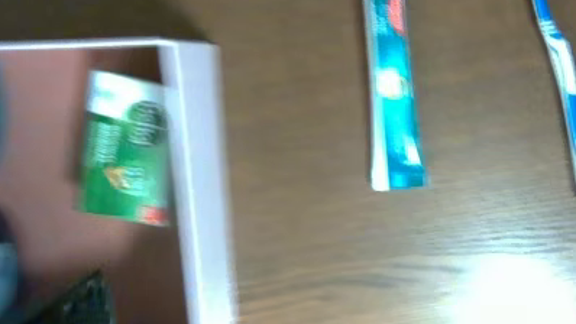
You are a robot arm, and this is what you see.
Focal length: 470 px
1. Camera-to-point (275, 314) range?
Seen from the camera, point (275, 314) lies at a depth of 34.1 cm.
2. Point (359, 320) — depth?
Along the camera's viewing axis, point (359, 320) is 33.9 cm out.
3. Is point (31, 190) in excess of 20 cm from the lens?
Yes.
4. What's the depth to point (55, 261)?
In this image, the depth of point (55, 261) is roughly 34.0 cm.
5. How far is point (460, 201) from me, looking through this camera?
Point (460, 201) appears at a camera distance of 31.4 cm.
6. Checking: how far is point (319, 242) from my camera right now?
Along the camera's viewing axis, point (319, 242) is 32.7 cm out.
7. Let me know the depth of point (168, 122).
The z-distance from the camera to point (168, 122) is 28.4 cm.
